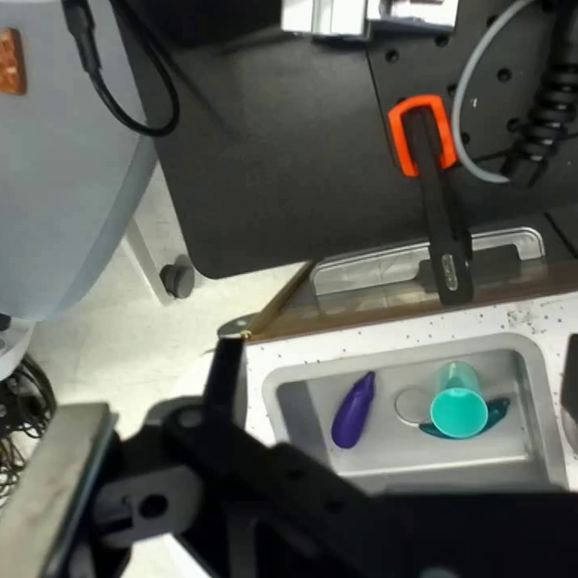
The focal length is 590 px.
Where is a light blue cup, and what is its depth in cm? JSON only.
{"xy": [458, 410], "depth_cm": 52.7}
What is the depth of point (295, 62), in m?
0.306
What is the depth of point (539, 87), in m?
0.267
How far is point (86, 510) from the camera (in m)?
0.090
